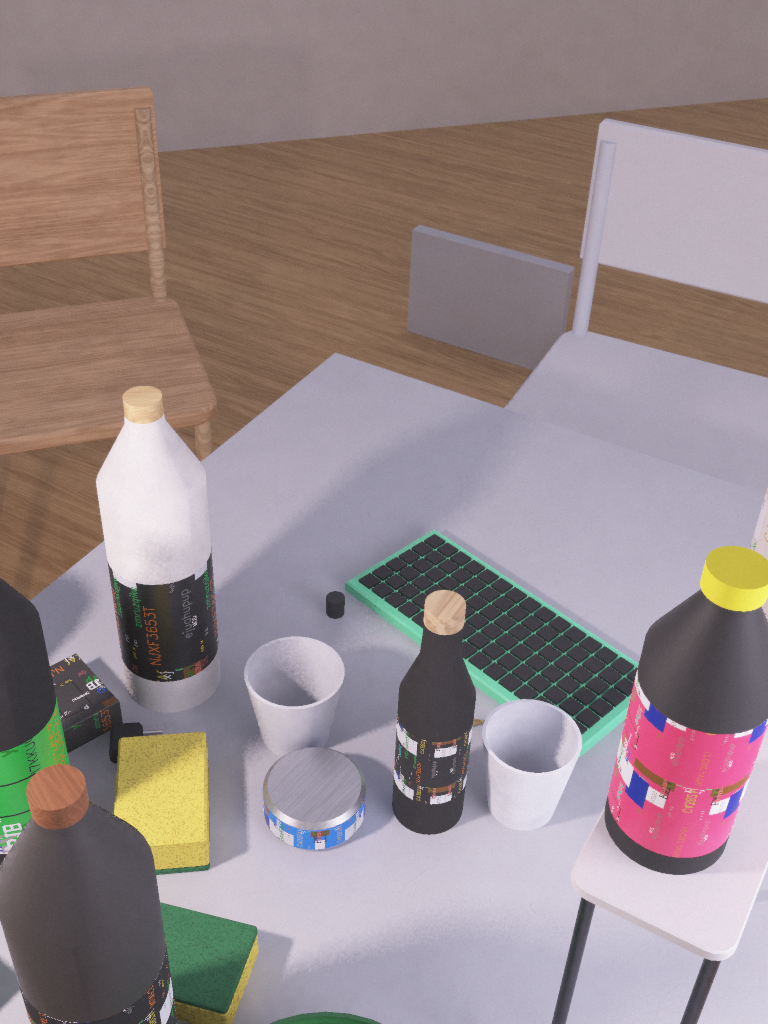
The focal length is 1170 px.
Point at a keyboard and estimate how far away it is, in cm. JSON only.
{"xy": [504, 634], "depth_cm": 113.6}
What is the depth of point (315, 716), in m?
0.988
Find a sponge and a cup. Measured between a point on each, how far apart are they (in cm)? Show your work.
Sponge: pixel (167, 797), depth ≈ 94.1 cm
Cup: pixel (528, 749), depth ≈ 100.1 cm
Gap in the image plane ≈ 29.8 cm
Depth gap = 100.1 - 94.1 = 6.0 cm
Distance = sqrt(gap in the image plane^2 + depth gap^2) = sqrt(29.8^2 + 6.0^2) = 30.4 cm
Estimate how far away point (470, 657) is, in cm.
111.4
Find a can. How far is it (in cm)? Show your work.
Position in the image: (314, 798)
Edge pixels: (263, 798), (365, 798)
Apparent size = 365 - 263 = 102 px
Actual size ≈ 8.3 cm
Depth = focal length * actual size / apparent size = 1170 * 8.3 / 102 = 95.2 cm
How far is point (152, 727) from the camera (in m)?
1.051
